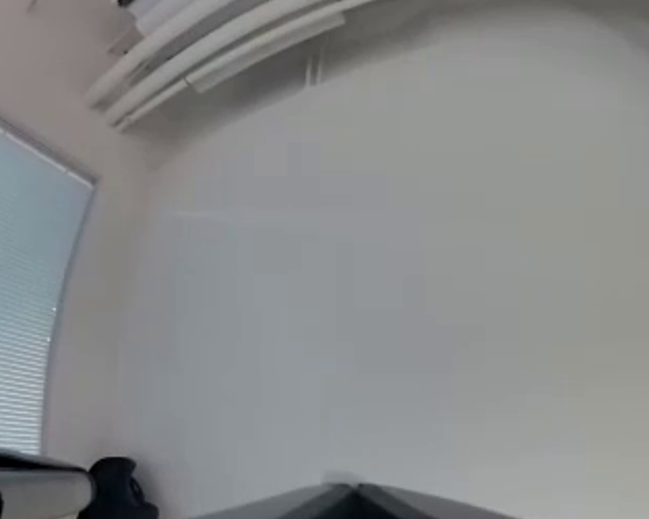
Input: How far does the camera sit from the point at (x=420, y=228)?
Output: Depth: 84 centimetres.
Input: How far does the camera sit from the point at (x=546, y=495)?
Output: Depth: 42 centimetres.
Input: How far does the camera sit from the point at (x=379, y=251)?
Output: Depth: 86 centimetres.
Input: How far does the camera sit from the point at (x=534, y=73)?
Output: Depth: 93 centimetres.
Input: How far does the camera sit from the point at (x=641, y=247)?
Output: Depth: 55 centimetres.
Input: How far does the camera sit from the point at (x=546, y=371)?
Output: Depth: 54 centimetres.
